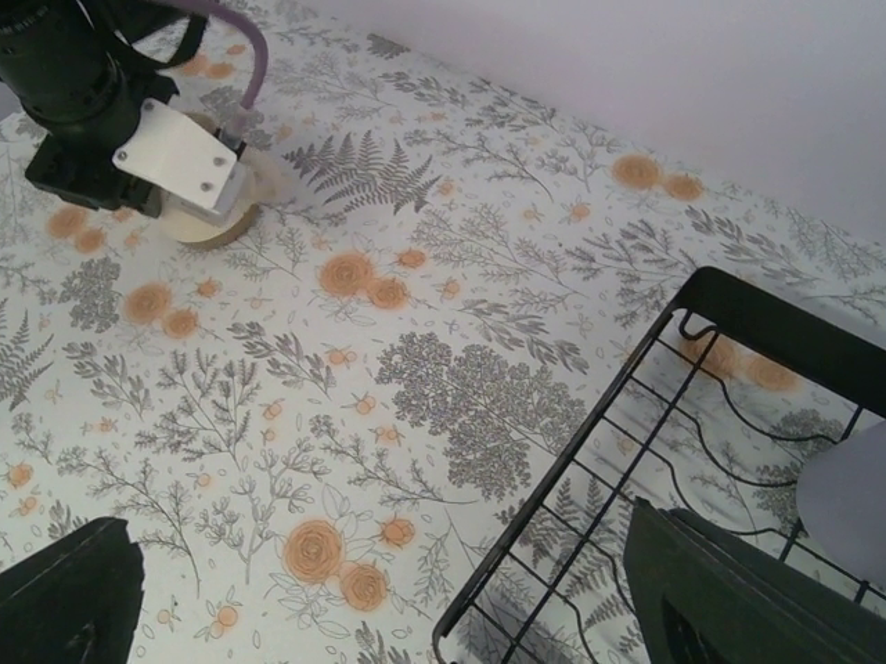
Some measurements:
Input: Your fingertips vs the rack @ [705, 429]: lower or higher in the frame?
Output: Lower
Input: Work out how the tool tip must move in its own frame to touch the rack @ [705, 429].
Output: 205 mm to the right / 153 mm down / 263 mm forward
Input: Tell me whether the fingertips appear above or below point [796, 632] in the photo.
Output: Above
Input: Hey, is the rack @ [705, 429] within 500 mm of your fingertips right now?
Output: Yep
